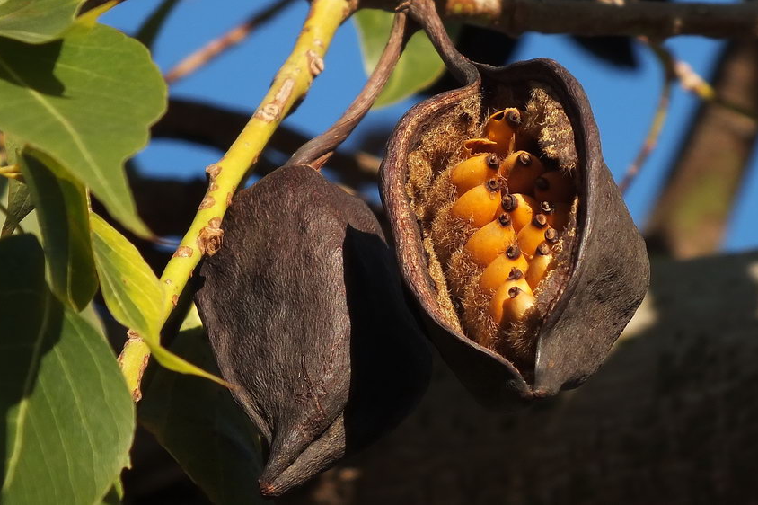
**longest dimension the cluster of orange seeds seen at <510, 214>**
3.4 centimetres.

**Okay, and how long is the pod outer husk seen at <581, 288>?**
5.0 centimetres.

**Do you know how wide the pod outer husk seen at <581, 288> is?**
3.6 centimetres.

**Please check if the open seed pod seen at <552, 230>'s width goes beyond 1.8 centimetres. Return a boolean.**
True

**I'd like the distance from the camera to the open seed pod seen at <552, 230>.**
30.0 centimetres.

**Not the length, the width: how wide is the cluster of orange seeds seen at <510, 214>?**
1.9 centimetres.

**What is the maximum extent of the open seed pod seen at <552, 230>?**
5.4 centimetres.

